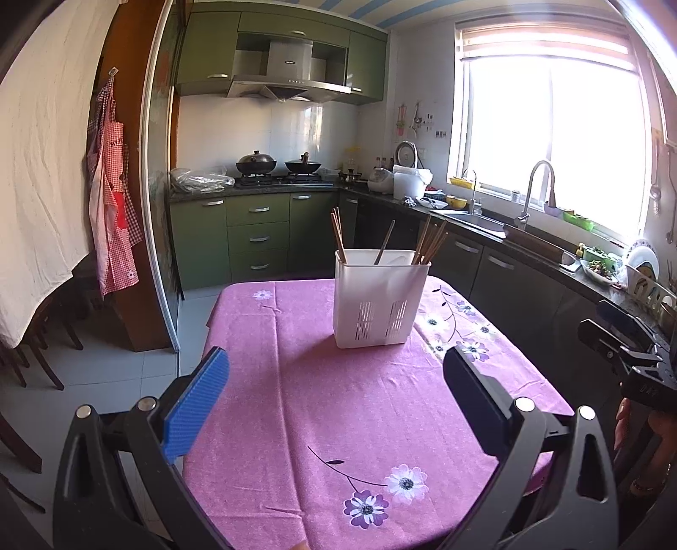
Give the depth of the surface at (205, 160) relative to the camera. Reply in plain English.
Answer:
The camera is 185 cm from the surface at (205, 160).
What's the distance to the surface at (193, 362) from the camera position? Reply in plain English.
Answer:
Approximately 124 cm.
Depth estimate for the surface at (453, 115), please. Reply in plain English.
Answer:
Roughly 148 cm from the viewpoint.
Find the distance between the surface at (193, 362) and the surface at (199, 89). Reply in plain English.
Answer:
Just about 197 cm.
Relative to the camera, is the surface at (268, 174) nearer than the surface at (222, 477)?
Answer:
No
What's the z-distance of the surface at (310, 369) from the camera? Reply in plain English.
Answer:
Somewhere near 39 cm.
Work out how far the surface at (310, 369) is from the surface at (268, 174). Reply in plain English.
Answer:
Somewhere around 198 cm.
